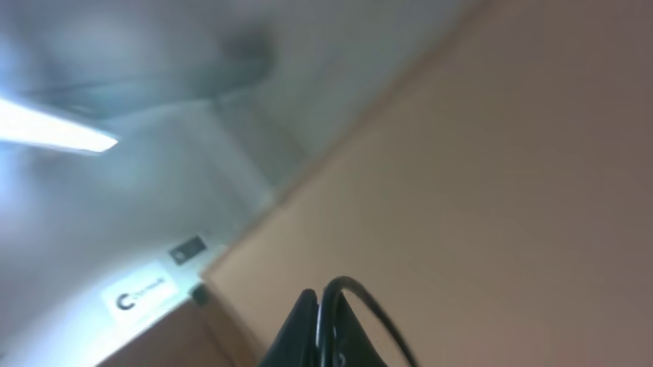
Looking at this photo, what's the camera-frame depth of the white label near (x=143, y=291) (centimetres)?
Around 142.7 centimetres.
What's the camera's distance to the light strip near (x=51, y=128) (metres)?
Approximately 0.544 metres.
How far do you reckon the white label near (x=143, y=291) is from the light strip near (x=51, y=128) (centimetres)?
The distance is about 109.6 centimetres.
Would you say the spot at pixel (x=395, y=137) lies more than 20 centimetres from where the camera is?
Yes
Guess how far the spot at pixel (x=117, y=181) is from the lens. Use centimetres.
About 155.7 centimetres from the camera.
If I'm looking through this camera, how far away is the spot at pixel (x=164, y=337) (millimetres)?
That's 918 millimetres.
